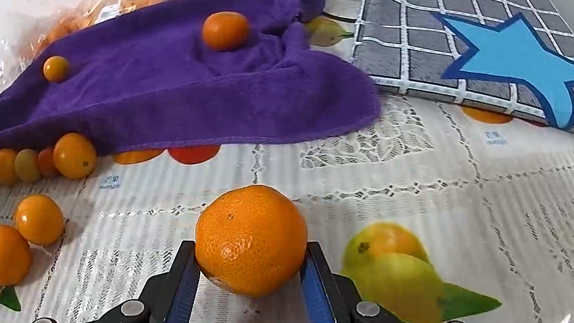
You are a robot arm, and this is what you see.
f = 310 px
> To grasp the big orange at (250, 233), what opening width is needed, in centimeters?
The breadth of the big orange at (250, 233) is about 3.9cm.
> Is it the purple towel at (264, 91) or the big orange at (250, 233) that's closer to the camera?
Between the purple towel at (264, 91) and the big orange at (250, 233), the one more in the foreground is the big orange.
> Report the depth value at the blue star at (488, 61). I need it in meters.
The camera is separated from the blue star at (488, 61) by 0.163m.
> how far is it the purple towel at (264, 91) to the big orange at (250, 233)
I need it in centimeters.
Between the purple towel at (264, 91) and the big orange at (250, 233), the distance is 9.3cm.
